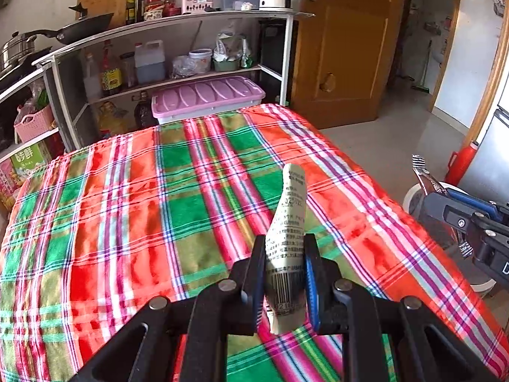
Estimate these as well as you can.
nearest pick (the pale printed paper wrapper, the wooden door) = The pale printed paper wrapper.
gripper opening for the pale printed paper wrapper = 0.7 inches.
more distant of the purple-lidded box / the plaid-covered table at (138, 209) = The purple-lidded box.
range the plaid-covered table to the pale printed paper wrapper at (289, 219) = 8.4 inches.
